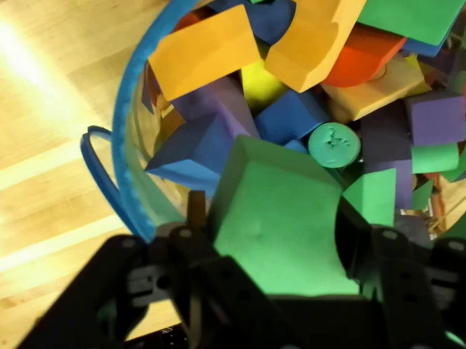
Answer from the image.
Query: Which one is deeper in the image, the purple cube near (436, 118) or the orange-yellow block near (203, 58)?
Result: the purple cube
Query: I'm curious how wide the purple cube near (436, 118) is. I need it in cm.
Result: about 4.2 cm
